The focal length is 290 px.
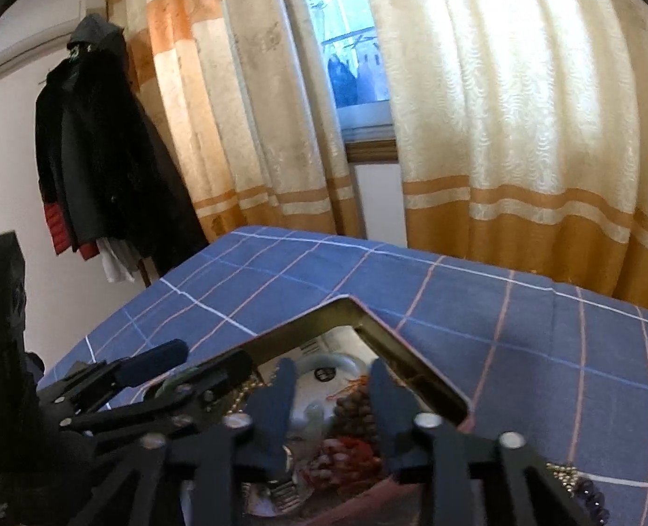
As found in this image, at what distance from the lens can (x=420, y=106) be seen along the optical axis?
52.6 centimetres

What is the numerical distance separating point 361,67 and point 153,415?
5.017ft

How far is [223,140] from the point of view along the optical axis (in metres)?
0.879

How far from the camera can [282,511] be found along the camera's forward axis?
129 mm

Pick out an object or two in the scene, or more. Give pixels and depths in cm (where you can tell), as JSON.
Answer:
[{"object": "dark coat", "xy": [97, 152]}, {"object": "pale jade pendant", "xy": [313, 417], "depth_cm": 17.9}, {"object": "dark bead bracelet", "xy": [584, 489]}]

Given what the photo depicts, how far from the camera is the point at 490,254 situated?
0.559m

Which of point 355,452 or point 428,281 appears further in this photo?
point 428,281

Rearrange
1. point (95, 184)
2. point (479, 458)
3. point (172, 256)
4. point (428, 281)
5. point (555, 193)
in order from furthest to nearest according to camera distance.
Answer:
point (172, 256) > point (95, 184) > point (555, 193) > point (428, 281) > point (479, 458)

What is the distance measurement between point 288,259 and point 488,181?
0.410 m

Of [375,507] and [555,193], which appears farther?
[555,193]

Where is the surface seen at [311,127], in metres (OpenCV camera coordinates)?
(-0.031, -0.339, 0.663)

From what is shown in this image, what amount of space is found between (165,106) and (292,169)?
670 mm

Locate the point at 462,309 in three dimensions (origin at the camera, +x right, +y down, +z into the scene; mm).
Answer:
(133, 42, 251)

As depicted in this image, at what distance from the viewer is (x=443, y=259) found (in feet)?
1.069

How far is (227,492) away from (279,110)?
0.760 m

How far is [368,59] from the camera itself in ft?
3.676

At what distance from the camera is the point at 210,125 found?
91.0 cm

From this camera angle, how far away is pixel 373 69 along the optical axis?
1135 millimetres
